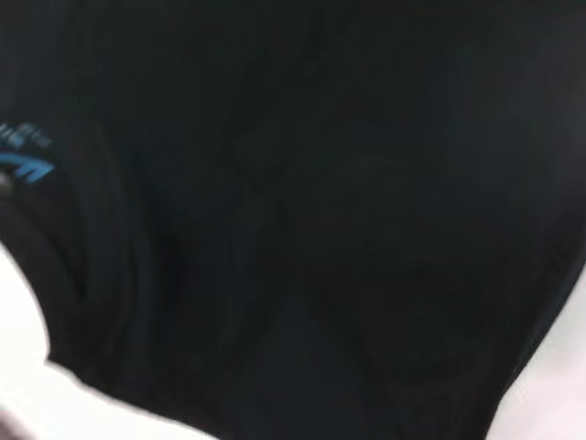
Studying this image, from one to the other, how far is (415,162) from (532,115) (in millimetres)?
45

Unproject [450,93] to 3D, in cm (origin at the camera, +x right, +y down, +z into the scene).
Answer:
(5.8, -4.9, 21.3)

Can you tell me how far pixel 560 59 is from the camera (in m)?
0.200

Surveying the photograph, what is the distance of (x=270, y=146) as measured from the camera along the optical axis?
0.783ft

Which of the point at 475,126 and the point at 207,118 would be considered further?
the point at 207,118

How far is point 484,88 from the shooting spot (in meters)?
0.209

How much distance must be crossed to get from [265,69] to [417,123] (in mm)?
71

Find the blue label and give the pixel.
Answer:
(27,165)

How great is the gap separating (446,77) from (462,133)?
2.3 centimetres

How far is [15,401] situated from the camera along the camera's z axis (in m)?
0.275

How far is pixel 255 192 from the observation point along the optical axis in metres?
0.241

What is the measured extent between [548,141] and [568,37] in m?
0.037

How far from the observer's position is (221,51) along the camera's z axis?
0.816 ft

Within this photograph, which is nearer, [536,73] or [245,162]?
[536,73]

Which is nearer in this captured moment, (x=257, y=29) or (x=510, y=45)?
(x=510, y=45)

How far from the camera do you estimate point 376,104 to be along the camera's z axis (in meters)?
0.223

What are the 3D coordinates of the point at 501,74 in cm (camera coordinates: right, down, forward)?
(7.5, -5.4, 20.7)

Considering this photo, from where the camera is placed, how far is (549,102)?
0.201 metres
